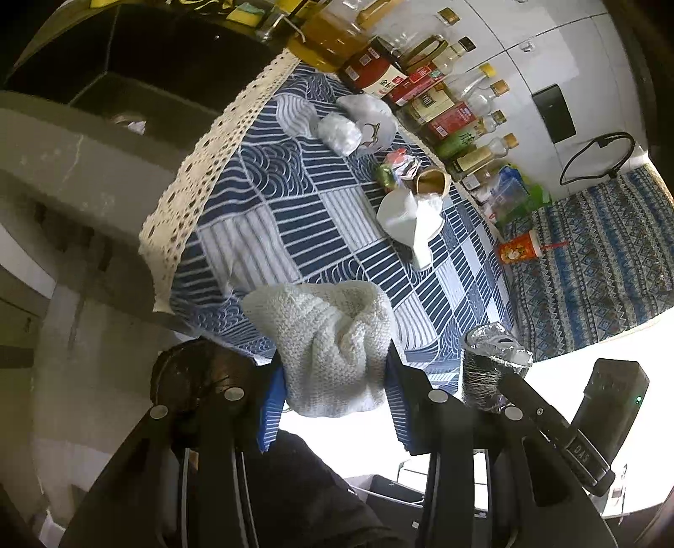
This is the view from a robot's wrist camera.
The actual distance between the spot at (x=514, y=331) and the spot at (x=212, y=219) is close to 76.4cm.
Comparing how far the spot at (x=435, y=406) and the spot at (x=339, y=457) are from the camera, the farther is the spot at (x=339, y=457).
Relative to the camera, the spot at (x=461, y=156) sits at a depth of 53.2cm.
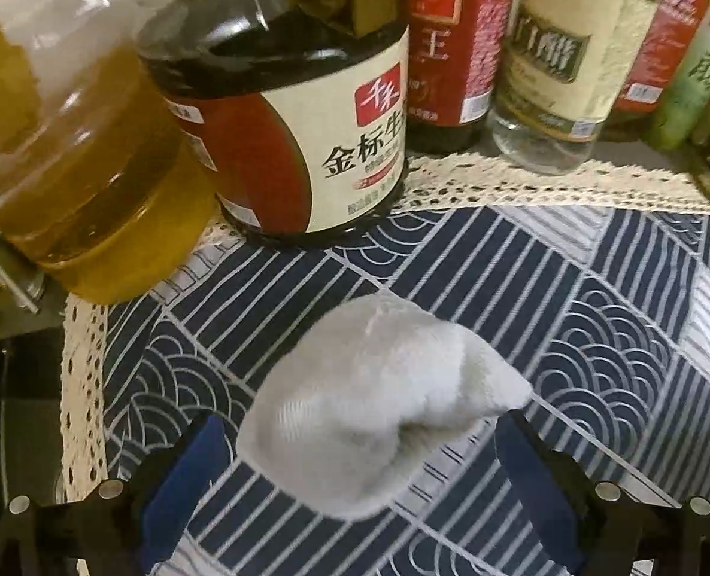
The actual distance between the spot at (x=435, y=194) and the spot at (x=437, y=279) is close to 4.9cm.
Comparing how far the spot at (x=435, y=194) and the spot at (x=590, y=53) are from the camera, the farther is the spot at (x=435, y=194).
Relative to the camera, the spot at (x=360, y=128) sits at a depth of 12.1cm.
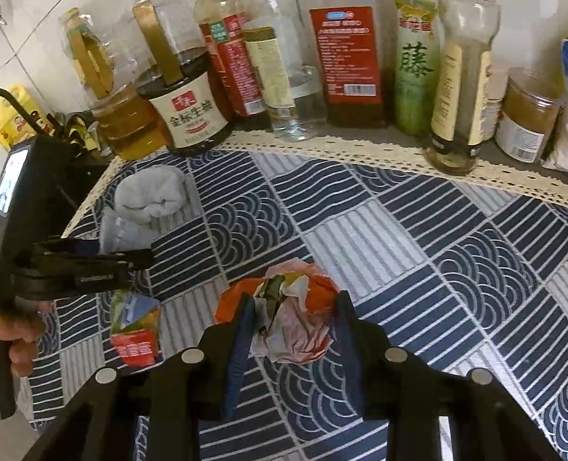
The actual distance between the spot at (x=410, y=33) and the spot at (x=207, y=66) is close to 21.8cm.
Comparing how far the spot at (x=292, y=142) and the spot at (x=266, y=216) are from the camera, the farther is the spot at (x=292, y=142).
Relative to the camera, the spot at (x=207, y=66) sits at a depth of 28.7cm.
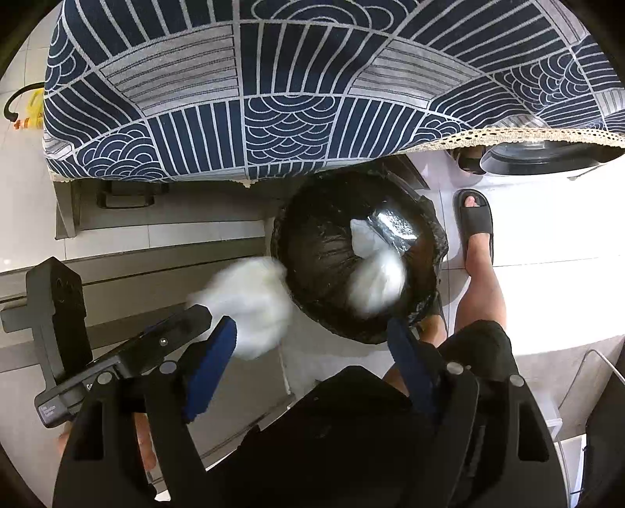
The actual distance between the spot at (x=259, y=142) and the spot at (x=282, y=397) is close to 130.5cm.
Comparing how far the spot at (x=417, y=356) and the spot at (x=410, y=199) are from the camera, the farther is the spot at (x=410, y=199).
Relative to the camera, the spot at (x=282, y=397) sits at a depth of 115.9cm.
